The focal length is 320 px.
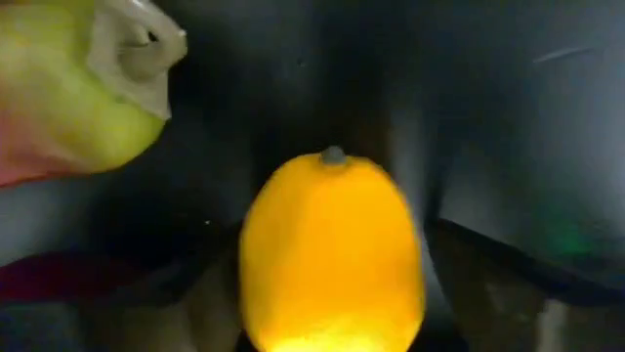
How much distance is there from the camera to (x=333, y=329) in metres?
0.081

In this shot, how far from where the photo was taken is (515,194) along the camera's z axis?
0.357 feet

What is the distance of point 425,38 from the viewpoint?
0.089 metres

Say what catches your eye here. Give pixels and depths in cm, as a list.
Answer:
- lemon [332, 255]: 8.3 cm

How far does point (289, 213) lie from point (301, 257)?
12 millimetres

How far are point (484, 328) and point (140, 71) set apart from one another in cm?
10.3

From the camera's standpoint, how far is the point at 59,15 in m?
0.064

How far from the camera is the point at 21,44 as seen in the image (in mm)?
63

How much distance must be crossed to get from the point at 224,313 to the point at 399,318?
0.045m

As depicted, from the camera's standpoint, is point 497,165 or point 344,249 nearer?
point 344,249

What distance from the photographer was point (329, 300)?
82 millimetres

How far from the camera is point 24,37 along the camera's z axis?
6.2 cm

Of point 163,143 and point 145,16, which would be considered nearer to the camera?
point 145,16

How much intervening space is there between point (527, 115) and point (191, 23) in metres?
0.104

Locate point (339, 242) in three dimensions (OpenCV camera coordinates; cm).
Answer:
(0.6, 1.7, 8.4)

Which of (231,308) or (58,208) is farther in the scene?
(58,208)

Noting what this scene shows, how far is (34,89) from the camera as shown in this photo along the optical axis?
6.6 centimetres

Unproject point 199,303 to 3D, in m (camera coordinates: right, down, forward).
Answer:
(-0.024, 0.025, 0.063)
